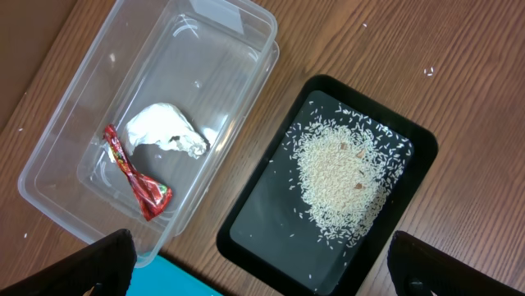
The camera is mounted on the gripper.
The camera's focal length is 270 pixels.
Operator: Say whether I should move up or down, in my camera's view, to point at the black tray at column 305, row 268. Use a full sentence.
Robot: To face the black tray head-on, the arm should shift in its camera frame down.
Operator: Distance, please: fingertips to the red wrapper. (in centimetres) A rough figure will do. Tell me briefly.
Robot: Distance from the fingertips to the red wrapper: 32 cm.
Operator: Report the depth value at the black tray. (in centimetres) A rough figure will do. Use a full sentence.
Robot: Relative to the camera, the black tray sits at a depth of 37 cm.
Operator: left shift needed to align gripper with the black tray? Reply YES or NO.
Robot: NO
